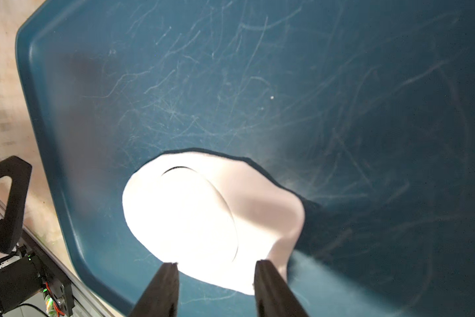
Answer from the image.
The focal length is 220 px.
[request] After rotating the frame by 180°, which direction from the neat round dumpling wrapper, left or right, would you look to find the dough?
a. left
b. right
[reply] a. left
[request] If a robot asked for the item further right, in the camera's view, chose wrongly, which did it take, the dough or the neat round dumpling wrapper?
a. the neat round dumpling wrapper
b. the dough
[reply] a. the neat round dumpling wrapper
